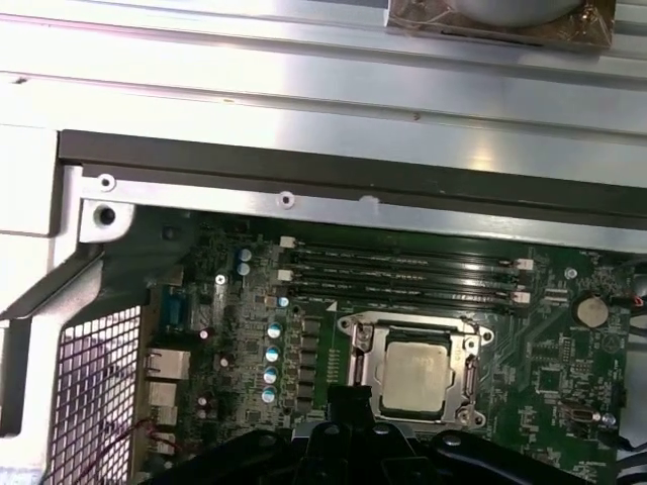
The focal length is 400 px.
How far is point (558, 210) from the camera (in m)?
0.112
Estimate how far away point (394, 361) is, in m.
0.253
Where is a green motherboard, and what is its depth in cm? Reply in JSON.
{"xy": [284, 308], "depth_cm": 25.9}
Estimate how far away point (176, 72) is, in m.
0.280
